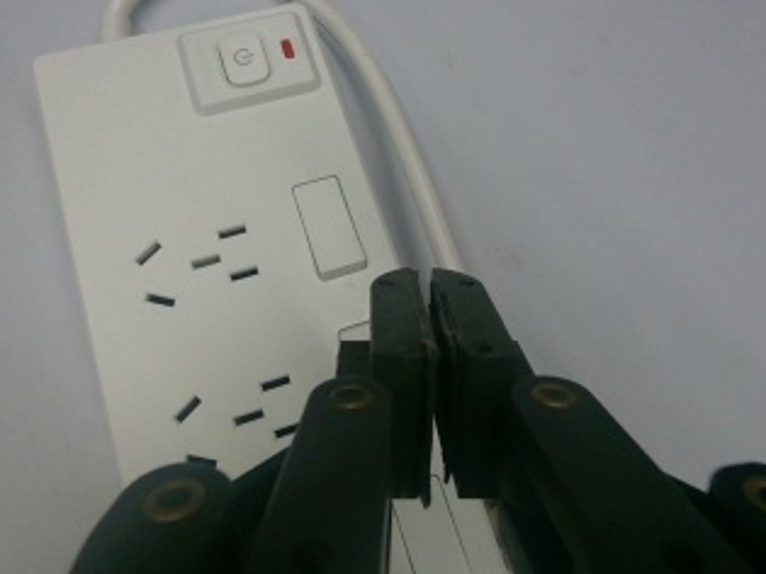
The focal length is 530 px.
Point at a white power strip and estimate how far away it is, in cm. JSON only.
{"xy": [232, 244], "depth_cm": 14.6}
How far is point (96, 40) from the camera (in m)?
0.183
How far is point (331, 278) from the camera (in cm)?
14.6
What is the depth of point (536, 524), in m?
0.063
